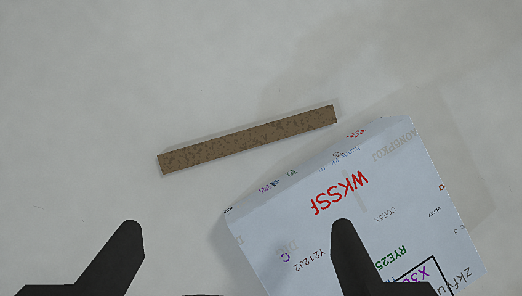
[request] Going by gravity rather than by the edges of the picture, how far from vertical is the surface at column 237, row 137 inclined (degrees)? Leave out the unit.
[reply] 90
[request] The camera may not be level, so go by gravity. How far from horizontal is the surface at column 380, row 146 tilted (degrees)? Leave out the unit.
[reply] 0
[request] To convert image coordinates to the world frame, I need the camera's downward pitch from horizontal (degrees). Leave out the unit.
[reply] 81
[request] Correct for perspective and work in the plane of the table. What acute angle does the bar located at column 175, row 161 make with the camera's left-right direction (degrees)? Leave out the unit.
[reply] 16
